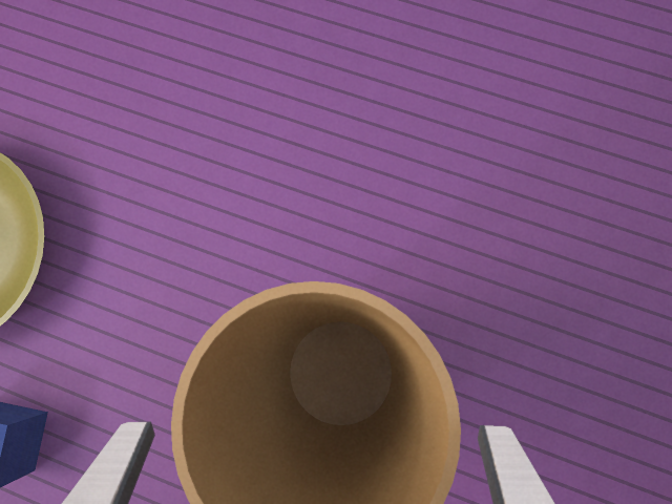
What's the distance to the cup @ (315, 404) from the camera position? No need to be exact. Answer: 245 mm.
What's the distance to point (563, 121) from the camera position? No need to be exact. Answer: 253 mm.
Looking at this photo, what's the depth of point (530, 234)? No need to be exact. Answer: 249 mm.
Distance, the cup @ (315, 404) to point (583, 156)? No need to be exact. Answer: 175 mm.
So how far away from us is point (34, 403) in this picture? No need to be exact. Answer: 259 mm.
